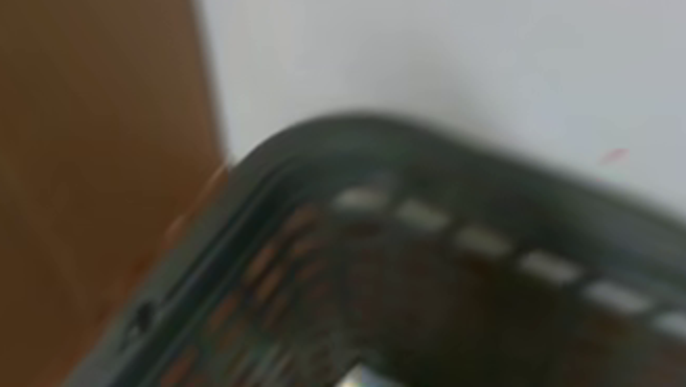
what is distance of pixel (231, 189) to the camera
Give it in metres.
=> The camera is 0.331 metres from pixel (231, 189).
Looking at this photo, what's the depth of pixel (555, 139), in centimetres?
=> Approximately 50.1 centimetres.
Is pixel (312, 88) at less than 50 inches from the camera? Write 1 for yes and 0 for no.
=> 1
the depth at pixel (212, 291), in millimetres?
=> I'd say 317 millimetres.
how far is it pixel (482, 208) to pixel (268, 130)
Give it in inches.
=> That's roughly 13.3 inches.
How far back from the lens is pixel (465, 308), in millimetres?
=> Maybe 398 millimetres.
